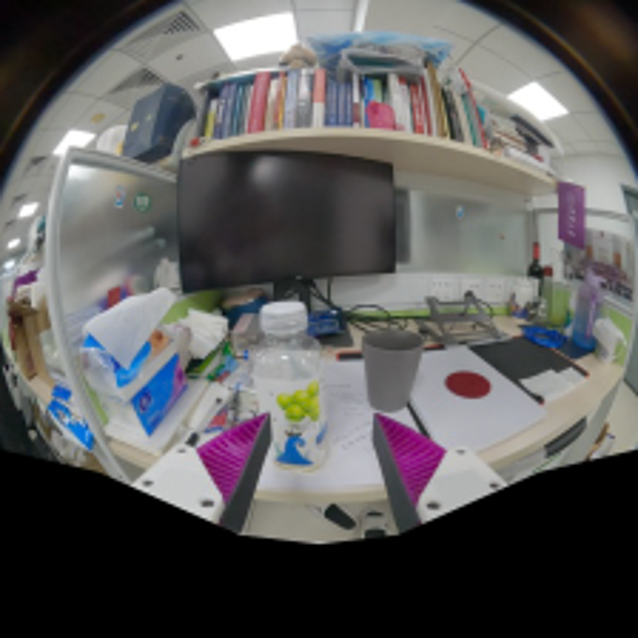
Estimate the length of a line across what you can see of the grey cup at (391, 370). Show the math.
Actual span ≈ 6.6 cm
Endpoints: (365, 370), (417, 370)
Span in the image = 417 − 365 = 52 px
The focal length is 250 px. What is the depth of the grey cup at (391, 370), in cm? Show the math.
Depth = focal length × actual span ÷ span in the image = 250 × 6.6 ÷ 52 = 31.7 cm
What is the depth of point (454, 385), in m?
0.353
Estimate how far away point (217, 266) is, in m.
0.503
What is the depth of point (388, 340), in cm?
34.4
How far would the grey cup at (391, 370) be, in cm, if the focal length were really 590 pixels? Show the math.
Depth = focal length × actual span ÷ span in the image = 590 × 6.6 ÷ 52 = 74.9 cm
